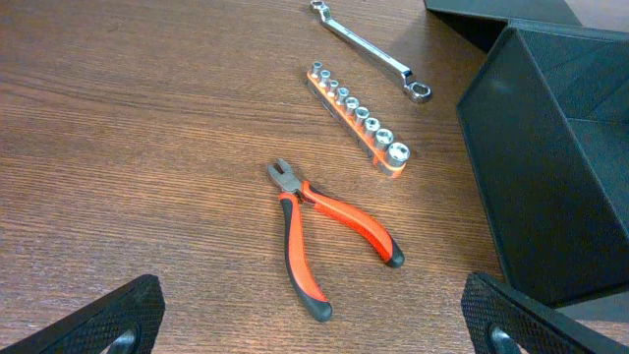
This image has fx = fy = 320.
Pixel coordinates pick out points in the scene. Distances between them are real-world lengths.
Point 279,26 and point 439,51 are 172 mm apart.
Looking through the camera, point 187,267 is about 191 mm away.
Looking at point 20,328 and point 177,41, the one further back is point 177,41.
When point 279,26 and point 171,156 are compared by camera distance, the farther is point 279,26.
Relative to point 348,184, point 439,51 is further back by 103 mm.
